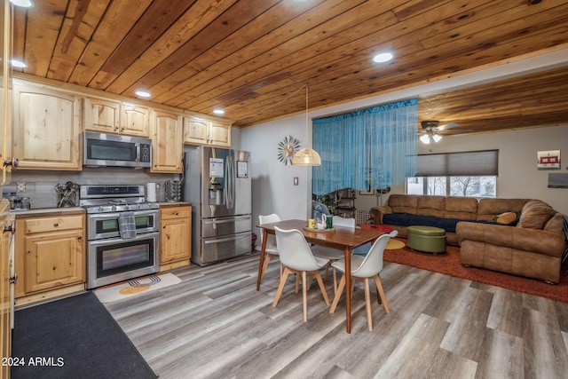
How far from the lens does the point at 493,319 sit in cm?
245

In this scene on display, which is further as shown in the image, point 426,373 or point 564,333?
point 564,333

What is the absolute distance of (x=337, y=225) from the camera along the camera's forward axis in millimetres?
3229

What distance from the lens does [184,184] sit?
4.28 metres

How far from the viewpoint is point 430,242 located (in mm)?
4656

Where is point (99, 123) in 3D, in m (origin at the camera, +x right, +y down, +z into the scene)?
(-2.35, -0.84, 3.34)

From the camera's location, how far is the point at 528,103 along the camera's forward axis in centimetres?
389

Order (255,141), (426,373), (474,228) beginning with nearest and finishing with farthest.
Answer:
(426,373) < (474,228) < (255,141)

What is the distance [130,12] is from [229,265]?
10.5 feet

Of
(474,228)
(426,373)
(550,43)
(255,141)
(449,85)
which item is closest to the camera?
(426,373)

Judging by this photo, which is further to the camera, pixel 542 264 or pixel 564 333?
pixel 542 264

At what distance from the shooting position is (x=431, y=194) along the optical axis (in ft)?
22.9

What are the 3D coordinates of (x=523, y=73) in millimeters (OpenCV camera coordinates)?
(2244, -1091, 2455)

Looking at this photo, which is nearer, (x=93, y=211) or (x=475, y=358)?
(x=475, y=358)

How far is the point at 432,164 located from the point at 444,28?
5587 mm

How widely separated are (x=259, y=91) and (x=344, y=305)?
2723 millimetres

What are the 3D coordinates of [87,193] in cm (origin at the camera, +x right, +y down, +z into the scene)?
(-256, 5, 340)

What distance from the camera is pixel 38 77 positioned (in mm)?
2879

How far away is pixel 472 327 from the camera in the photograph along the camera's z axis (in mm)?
2309

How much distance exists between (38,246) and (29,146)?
3.62 feet

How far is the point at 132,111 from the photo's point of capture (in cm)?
361

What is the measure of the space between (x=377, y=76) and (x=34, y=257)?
4.09m

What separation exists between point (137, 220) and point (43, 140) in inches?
52.2
